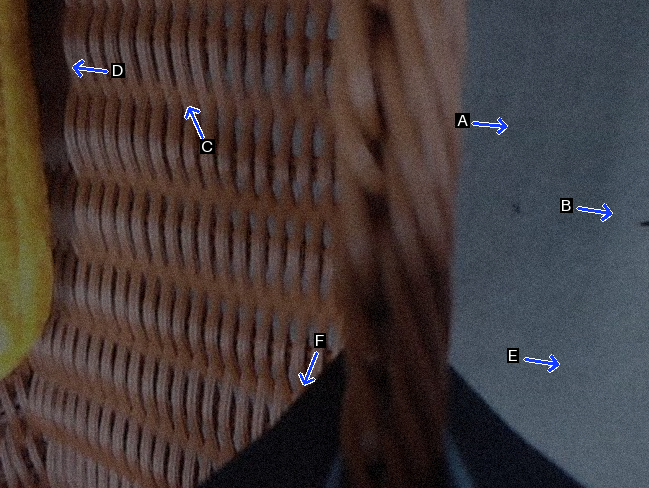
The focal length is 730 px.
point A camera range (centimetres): 30
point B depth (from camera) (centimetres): 30
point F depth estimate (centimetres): 18
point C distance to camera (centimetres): 19
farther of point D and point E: point E
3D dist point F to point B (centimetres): 18
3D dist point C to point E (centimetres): 20
